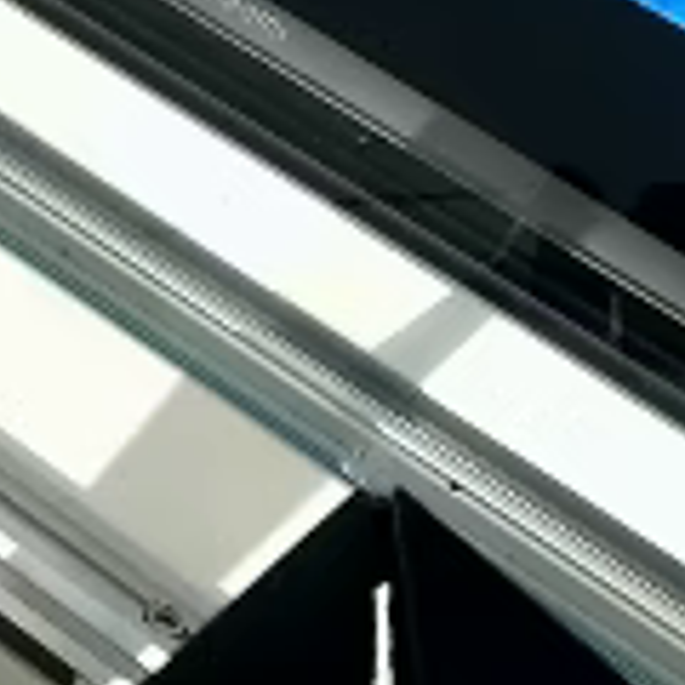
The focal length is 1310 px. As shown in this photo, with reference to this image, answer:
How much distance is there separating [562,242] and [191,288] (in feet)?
0.288

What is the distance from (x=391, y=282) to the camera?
0.997 ft

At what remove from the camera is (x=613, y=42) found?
283 mm

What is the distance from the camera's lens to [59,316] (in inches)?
12.69

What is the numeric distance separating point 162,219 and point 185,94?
30 mm

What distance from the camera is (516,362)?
300 millimetres

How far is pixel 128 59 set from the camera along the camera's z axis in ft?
1.015

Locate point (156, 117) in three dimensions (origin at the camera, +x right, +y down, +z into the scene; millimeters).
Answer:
(-44, -54, 310)

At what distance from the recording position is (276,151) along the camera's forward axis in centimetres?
30.7

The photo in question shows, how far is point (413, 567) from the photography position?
0.462ft

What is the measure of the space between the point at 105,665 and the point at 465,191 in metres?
0.142

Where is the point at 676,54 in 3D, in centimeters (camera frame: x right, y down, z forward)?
(6.9, -6.0, 28.0)

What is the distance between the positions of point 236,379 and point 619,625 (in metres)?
0.105

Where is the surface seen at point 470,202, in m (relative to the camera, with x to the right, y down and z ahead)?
(0.029, -0.031, 0.299)

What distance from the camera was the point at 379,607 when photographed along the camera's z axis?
0.504 ft

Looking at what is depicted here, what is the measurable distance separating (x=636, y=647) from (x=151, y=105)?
16.9cm

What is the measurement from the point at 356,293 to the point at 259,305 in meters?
0.024

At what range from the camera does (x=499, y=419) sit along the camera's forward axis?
0.997ft
